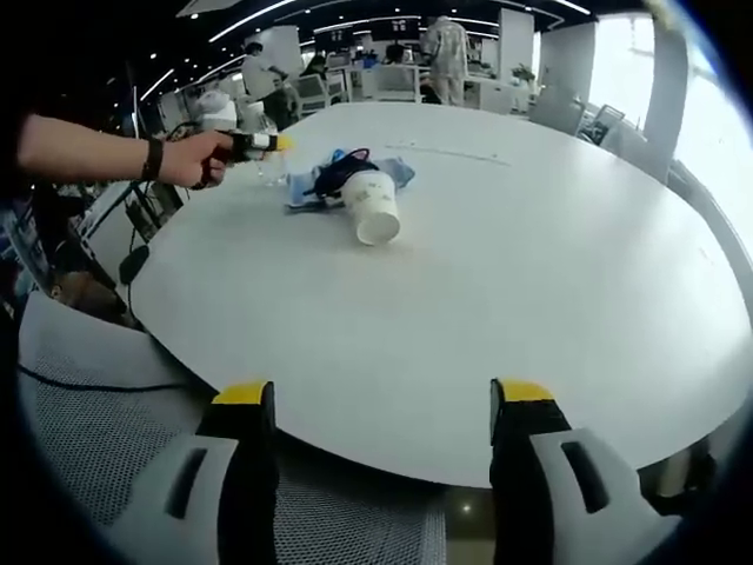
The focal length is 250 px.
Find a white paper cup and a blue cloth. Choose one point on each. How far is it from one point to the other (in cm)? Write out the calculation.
White paper cup: at (370, 188), depth ~ 28.6 cm
Blue cloth: at (395, 167), depth ~ 40.1 cm
Gap in the image plane ~ 9.3 cm
Depth gap = 40.1 - 28.6 = 11.5 cm
Total distance = sqrt(gap in the image plane**2 + depth gap**2) = sqrt(9.3**2 + 11.5**2) = 14.8 cm
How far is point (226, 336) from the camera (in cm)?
23.4
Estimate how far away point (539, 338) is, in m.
0.209
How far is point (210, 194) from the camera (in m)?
0.473
